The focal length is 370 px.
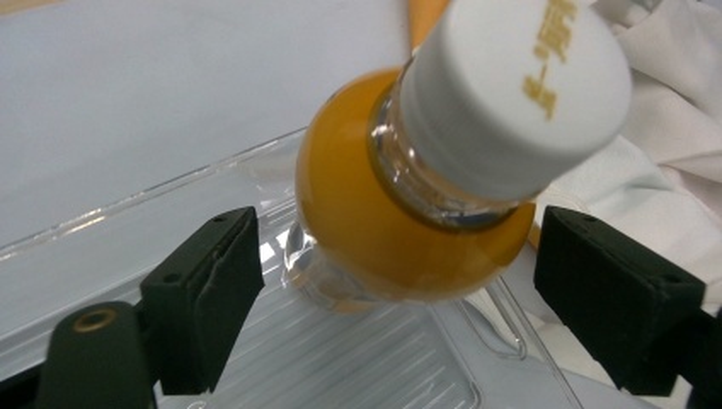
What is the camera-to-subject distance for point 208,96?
0.225 metres

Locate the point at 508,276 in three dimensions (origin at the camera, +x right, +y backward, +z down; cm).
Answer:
(9.2, -23.2, 4.5)

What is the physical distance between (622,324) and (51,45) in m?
0.293

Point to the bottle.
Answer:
[409,212]

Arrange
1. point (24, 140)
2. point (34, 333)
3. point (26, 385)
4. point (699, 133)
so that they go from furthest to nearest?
point (699, 133) → point (24, 140) → point (34, 333) → point (26, 385)

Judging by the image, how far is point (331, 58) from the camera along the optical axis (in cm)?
25.1

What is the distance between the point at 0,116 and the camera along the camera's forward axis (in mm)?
195

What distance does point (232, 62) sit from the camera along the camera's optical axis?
0.234 metres

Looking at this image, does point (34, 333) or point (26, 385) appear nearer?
point (26, 385)

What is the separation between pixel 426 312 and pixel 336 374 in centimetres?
6.1

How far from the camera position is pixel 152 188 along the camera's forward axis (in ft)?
0.665

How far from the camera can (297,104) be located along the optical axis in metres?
0.236

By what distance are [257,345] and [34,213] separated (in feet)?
0.431

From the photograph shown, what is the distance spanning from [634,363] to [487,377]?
0.163m

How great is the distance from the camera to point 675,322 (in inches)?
2.51

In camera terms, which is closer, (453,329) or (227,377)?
(227,377)

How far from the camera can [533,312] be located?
9.00 inches

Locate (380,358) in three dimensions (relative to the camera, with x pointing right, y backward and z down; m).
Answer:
(0.011, -0.203, 0.085)
